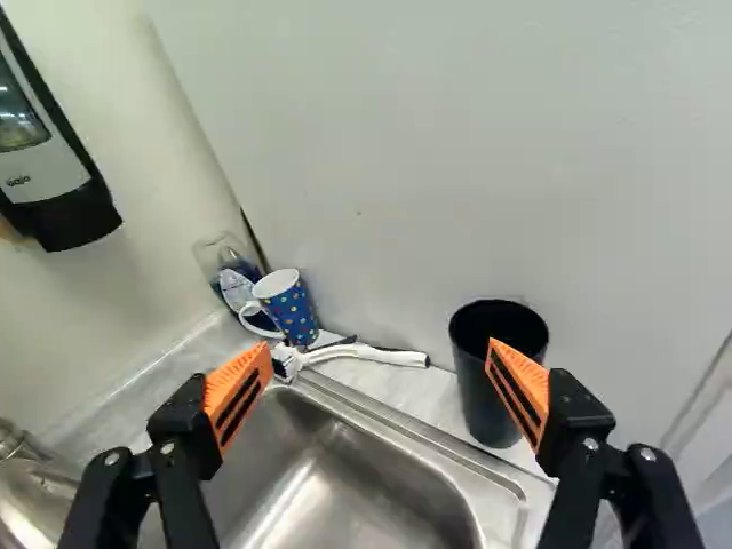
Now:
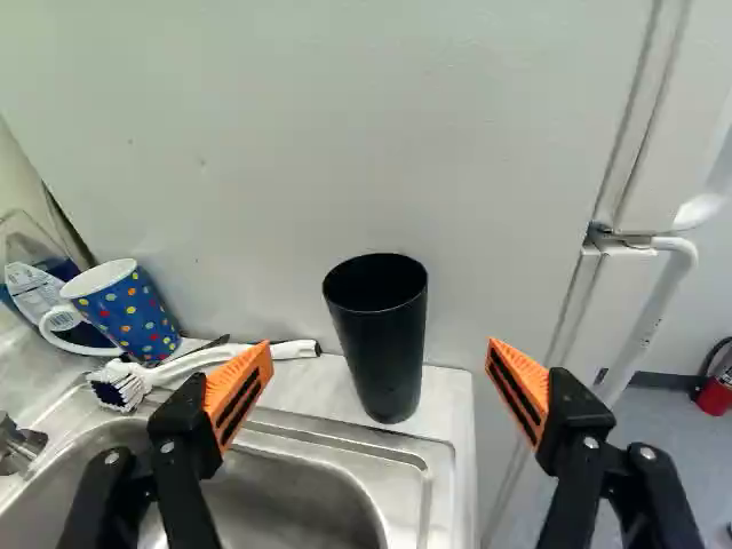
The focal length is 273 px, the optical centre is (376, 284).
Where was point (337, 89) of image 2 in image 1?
[483, 169]
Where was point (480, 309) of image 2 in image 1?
[602, 364]
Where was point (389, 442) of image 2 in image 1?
[489, 463]
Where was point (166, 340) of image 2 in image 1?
[311, 331]
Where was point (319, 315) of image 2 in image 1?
[436, 335]
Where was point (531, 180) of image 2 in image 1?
[680, 258]
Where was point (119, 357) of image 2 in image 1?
[283, 341]
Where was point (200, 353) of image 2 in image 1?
[336, 348]
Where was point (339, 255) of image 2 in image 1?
[463, 294]
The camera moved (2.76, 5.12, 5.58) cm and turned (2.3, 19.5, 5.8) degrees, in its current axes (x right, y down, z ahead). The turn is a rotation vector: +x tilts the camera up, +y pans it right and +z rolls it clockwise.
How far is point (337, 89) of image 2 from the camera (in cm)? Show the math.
In image 1: (483, 169)
Lens distortion: small
Without the rotation = (483, 169) rotated by (-2.3, -19.5, -5.8) degrees = (374, 183)
Parallax in y = 183 - 89 = 94 px
Pixels from centre = 183 - 284 = -101 px
Depth = (focal length * move down - pixels from centre * move ahead) / parallax = (273 * 5.12 - (-101) * 5.58) / 94 = (1397.76 - (-563.58)) / 94 = 1961.34 / 94 = 20.9 cm
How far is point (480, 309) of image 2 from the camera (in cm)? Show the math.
In image 1: (602, 364)
Lens distortion: small
Without the rotation = (602, 364) rotated by (-2.3, -19.5, -5.8) degrees = (483, 345)
Parallax in y = 345 - 309 = 36 px
Pixels from centre = 345 - 284 = 61 px
Depth = (focal length * move down - pixels from centre * move ahead) / parallax = (273 * 5.12 - 61 * 5.58) / 36 = (1397.76 - 340.38) / 36 = 1057.38 / 36 = 29.4 cm
